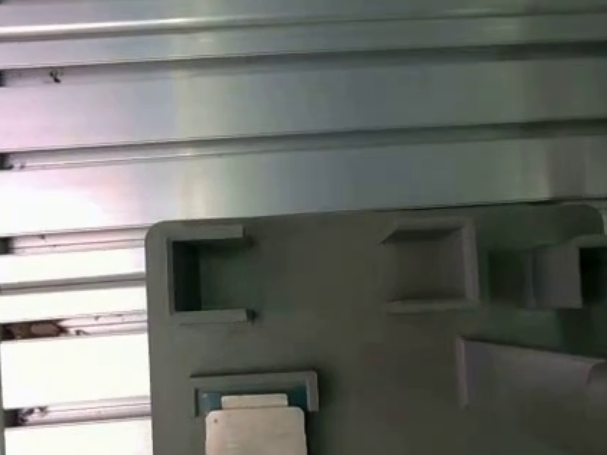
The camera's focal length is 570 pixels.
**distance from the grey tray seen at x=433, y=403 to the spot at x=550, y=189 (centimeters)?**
11.9 cm

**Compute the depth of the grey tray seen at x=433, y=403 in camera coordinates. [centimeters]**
25.7 cm

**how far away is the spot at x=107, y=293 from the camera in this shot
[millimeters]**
266 mm

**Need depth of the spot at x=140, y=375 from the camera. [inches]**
10.2 in

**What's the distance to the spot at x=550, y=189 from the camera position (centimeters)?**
27.9 cm

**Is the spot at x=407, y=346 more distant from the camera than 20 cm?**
Yep

